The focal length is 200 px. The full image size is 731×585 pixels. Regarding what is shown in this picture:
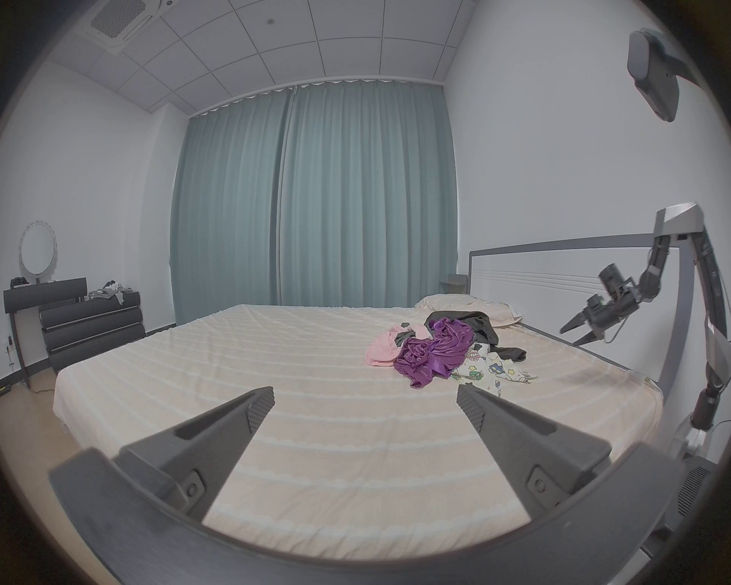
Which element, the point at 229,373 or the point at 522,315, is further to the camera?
the point at 522,315

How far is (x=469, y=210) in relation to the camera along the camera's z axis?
1526 mm

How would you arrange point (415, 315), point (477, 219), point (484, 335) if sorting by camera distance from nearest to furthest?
point (484, 335), point (415, 315), point (477, 219)

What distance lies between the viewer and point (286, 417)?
0.360 m

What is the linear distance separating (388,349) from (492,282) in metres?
1.004

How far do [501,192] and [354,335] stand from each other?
129.2cm

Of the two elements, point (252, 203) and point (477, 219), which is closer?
point (477, 219)

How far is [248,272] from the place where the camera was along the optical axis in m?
1.802

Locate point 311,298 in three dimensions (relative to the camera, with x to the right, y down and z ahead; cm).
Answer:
(-51.0, 5.7, 184.4)

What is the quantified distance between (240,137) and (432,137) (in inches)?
83.09

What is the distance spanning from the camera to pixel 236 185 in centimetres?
170.5

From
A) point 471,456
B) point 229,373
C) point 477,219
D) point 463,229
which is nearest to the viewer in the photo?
point 471,456

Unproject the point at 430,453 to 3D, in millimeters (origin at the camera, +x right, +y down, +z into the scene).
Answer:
(115, 281, 277)

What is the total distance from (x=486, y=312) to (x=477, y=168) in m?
1.194

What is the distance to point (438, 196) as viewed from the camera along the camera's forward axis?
1.761 m

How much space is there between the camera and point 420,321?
42.79 inches

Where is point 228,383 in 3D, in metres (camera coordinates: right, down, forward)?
(-0.380, 0.253, 0.452)

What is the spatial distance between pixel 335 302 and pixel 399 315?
2.554 ft

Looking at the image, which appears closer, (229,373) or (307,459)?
(307,459)

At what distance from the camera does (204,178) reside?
5.550ft

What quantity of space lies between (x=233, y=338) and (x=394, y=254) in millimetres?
1445

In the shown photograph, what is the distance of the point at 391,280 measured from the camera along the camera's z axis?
1.829m

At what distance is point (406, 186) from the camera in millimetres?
1739
